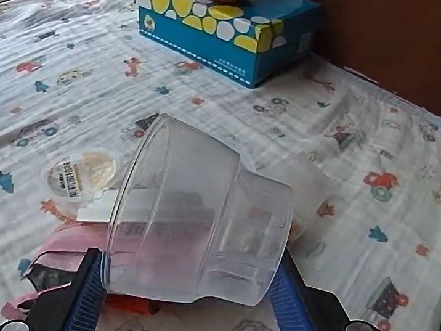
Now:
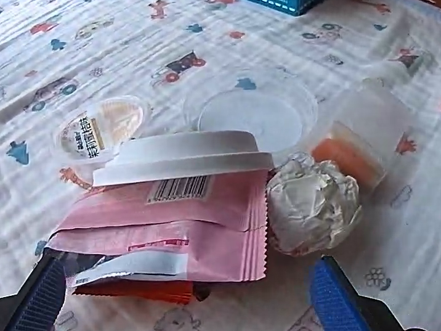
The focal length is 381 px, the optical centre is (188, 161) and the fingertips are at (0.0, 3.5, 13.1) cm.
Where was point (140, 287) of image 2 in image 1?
[111, 300]
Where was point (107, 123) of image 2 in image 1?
[86, 170]
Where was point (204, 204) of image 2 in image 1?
[162, 243]
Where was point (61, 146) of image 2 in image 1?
[47, 183]
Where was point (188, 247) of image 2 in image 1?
[149, 273]
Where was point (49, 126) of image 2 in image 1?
[33, 162]
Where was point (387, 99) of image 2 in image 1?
[314, 172]
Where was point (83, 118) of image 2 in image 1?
[66, 162]
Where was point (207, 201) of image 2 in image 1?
[165, 241]
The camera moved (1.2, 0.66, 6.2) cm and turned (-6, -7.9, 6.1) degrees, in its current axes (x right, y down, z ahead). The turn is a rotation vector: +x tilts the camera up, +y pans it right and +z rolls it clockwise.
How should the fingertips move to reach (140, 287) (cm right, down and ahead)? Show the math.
In image 1: (111, 300)
Lens distortion: too large to triangulate
Depth by eye ~ 16.2 cm
Right of the camera ~ -2.1 cm
Down from the camera ~ 5.6 cm
Offset = (right, down, depth) - fingertips = (-2.1, 5.6, 16.2) - (0.0, 3.5, 13.1) = (-2.1, 2.1, 3.1) cm
Is that point where the fingertips would close? no
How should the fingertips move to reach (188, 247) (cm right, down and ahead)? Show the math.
In image 1: (149, 273)
Lens distortion: too large to triangulate
Depth by eye ~ 14.3 cm
Right of the camera = (x - centre x) * depth / focal length = (188 - 188) * 14.3 / 381 = 0.0 cm
Down from the camera = (y - centre y) * depth / focal length = (247 - 161) * 14.3 / 381 = 3.2 cm
Offset = (right, down, depth) - fingertips = (0.0, 3.2, 14.3) - (0.0, 3.5, 13.1) = (0.0, -0.3, 1.2) cm
Is that point where the fingertips would close? maybe
